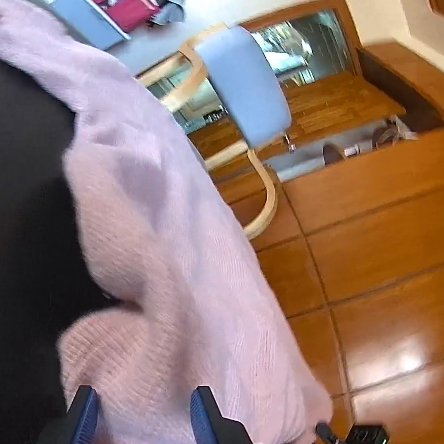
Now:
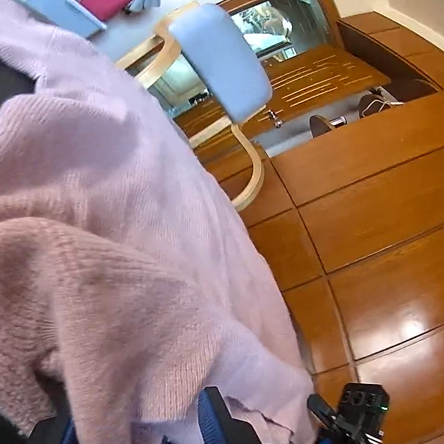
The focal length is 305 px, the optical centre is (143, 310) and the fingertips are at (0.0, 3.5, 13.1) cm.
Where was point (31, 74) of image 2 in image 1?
[73, 106]
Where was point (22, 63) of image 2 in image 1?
[64, 93]
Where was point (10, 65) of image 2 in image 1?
[51, 93]
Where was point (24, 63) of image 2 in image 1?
[66, 93]
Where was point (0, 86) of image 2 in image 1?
[40, 115]
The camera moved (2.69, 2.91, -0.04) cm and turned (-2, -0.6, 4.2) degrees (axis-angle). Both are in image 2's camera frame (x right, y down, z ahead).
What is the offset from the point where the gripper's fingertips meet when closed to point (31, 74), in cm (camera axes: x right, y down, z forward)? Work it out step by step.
Same point in image 1: (73, 106)
Lens distortion: too large to triangulate
Depth ≈ 18.1 cm
Right of the camera ≈ -9.2 cm
Down from the camera ≈ -19.4 cm
From the fingertips = (right, down, depth) - fingertips = (-9.2, -19.4, 18.1) - (0.0, 3.5, 13.1) = (-9.2, -22.9, 5.0) cm
Is that point where the fingertips would close? no
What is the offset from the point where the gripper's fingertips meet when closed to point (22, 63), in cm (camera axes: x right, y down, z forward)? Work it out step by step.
Same point in image 1: (64, 93)
Lens distortion: too large to triangulate
Depth ≈ 17.2 cm
Right of the camera ≈ -9.9 cm
Down from the camera ≈ -20.1 cm
From the fingertips = (right, down, depth) - fingertips = (-9.9, -20.1, 17.2) - (0.0, 3.5, 13.1) = (-9.9, -23.6, 4.1) cm
Is that point where the fingertips would close? no
